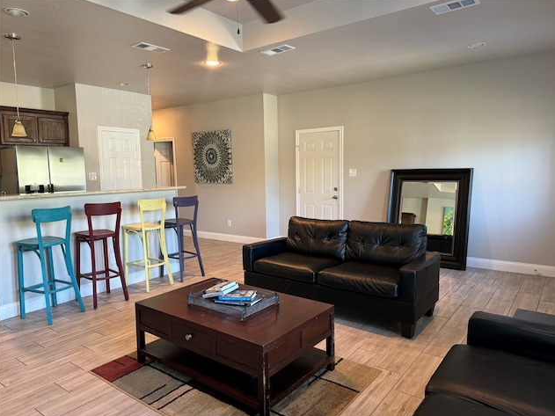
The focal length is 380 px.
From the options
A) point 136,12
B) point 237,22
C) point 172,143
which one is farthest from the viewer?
point 172,143

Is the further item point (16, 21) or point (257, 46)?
point (257, 46)

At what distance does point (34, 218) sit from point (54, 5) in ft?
5.65

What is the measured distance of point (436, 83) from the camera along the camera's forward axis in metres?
5.16

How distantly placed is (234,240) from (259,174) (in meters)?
1.35

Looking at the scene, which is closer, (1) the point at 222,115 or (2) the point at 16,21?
(2) the point at 16,21

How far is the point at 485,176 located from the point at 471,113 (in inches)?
32.3

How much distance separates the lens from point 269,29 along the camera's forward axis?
3.92 metres

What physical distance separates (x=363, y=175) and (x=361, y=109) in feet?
3.29

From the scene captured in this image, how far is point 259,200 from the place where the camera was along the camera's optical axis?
6.83 m

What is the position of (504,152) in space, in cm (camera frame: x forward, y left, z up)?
(477, -282, 69)

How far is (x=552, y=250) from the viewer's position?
4.58 metres

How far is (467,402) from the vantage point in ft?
4.73

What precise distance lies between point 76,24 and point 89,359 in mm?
2746

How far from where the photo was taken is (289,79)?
5.54 meters

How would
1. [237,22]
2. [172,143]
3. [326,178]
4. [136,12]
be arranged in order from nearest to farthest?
1. [136,12]
2. [237,22]
3. [326,178]
4. [172,143]

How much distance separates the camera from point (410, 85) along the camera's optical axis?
537 centimetres

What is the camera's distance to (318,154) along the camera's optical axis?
6.42m

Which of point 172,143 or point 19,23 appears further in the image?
point 172,143

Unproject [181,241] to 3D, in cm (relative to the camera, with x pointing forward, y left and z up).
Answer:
(484, 121, -42)

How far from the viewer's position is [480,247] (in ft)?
16.6

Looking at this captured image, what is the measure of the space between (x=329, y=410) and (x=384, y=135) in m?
4.36

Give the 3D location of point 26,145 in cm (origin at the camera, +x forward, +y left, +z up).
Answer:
(534, 348, 87)
